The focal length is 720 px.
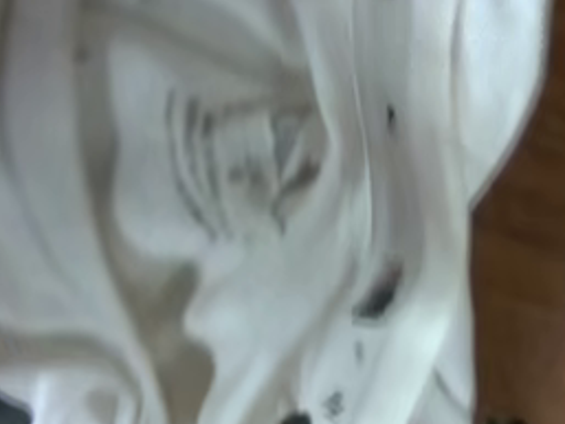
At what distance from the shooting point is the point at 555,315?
153mm

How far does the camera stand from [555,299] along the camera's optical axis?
152 millimetres

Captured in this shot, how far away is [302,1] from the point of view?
12.9 cm

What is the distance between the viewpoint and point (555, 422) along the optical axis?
0.161 meters

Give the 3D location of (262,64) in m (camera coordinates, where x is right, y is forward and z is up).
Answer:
(-0.003, 0.134, 0.027)

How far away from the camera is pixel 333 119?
0.427ft

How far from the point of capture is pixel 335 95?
0.129 meters

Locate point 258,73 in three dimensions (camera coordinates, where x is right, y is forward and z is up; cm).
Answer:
(-0.4, 13.5, 2.6)

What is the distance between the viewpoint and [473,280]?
158mm

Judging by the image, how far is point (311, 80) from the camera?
5.15 inches

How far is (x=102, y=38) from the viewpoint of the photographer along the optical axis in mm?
143
